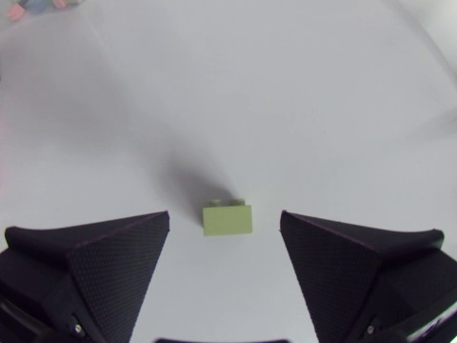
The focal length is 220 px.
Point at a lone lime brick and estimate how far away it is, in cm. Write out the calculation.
Pixel: (228, 218)
Edge pixels: (203, 218), (251, 216)
Size in the image = √((251 − 203)² + (218 − 216)²) = 48 px
Physical size ≈ 3.1 cm
Depth = focal length × physical size / size in the image = 220 × 3.1 / 48 = 14.2 cm
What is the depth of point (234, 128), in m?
0.176
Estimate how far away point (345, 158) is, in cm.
17.9
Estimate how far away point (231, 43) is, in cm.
19.1
